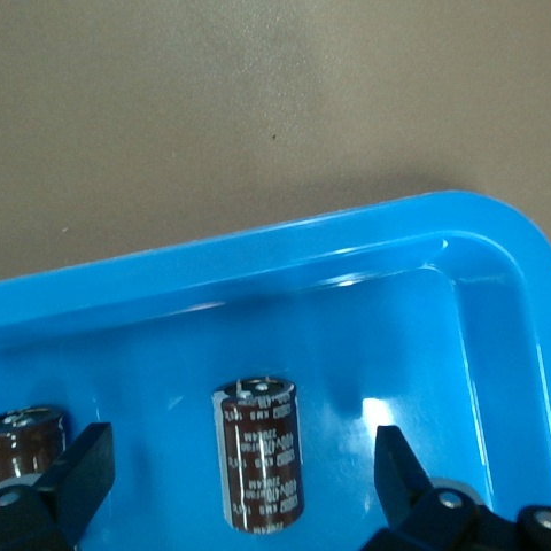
what correction lines the end effector up with the tray located at (246, 271)? horizontal and vertical
Use mm. 2 to the right, 67 up
So how far away from us is the tray located at (246, 271) in this picture in mm? Just the number. 142
